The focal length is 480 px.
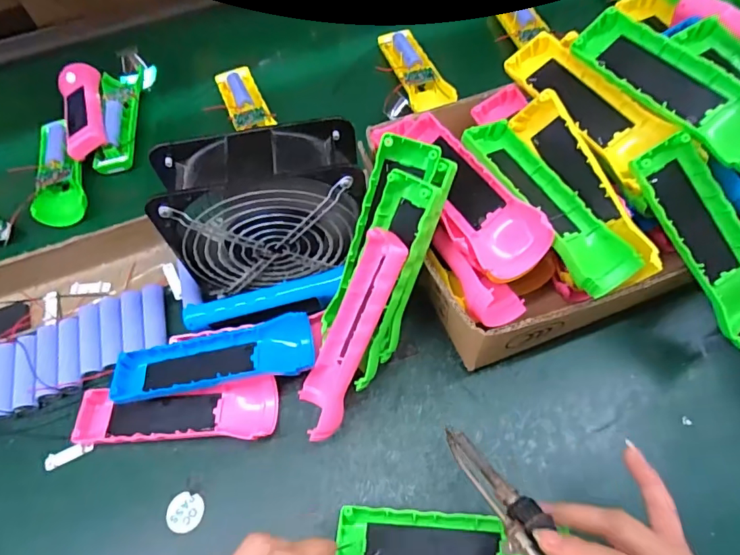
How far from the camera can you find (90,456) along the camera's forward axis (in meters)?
0.381

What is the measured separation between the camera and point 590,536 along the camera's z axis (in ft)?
0.893

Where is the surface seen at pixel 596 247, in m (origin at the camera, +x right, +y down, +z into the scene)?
(0.161, -0.021, 0.339)

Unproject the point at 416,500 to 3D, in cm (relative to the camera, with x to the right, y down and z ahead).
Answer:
(3.4, 16.4, 35.1)

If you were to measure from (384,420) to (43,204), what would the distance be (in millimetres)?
416

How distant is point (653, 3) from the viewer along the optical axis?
44.2 cm

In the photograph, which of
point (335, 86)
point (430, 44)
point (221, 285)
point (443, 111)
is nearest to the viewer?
point (221, 285)

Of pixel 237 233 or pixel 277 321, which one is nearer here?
pixel 237 233

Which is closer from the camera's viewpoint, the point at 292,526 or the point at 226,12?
the point at 292,526

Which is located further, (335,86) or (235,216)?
(335,86)

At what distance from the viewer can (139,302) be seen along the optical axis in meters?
0.433

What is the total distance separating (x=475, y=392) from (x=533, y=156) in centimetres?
19.2

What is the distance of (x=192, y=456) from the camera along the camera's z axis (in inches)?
14.81

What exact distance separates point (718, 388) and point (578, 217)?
0.183 meters

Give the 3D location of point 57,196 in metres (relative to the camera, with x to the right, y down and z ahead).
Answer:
(-0.335, -0.087, 0.513)

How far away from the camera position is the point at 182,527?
351mm

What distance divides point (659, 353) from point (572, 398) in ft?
0.293

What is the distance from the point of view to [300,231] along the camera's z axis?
35.7 centimetres

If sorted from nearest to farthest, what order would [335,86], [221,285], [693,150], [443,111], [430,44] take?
[693,150], [221,285], [443,111], [335,86], [430,44]

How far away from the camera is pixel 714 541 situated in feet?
1.063

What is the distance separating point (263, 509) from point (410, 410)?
0.433 ft

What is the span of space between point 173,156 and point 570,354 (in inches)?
13.60

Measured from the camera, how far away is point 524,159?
0.375m
